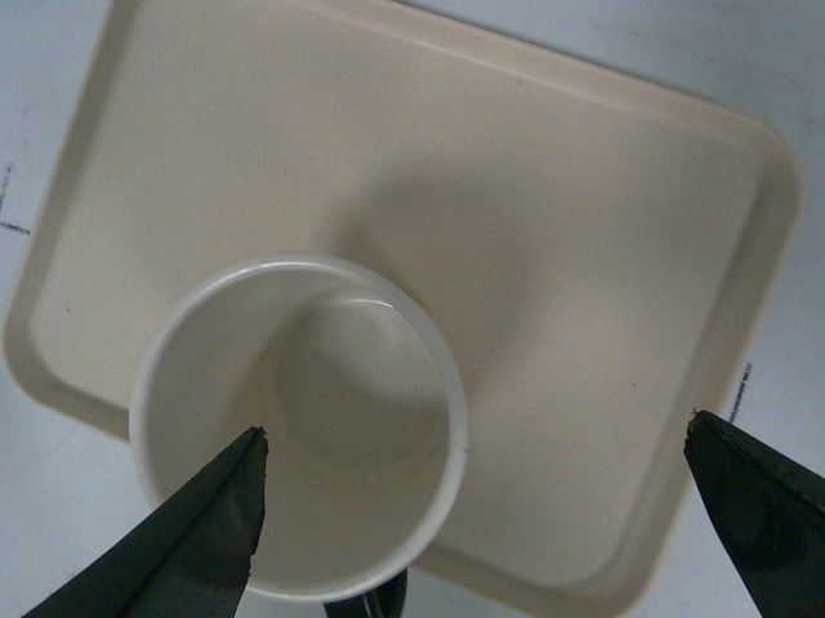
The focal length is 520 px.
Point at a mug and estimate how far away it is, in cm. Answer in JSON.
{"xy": [299, 346], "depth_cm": 22.8}
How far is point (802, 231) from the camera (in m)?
0.20
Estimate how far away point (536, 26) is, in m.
0.21
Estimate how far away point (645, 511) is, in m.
0.21
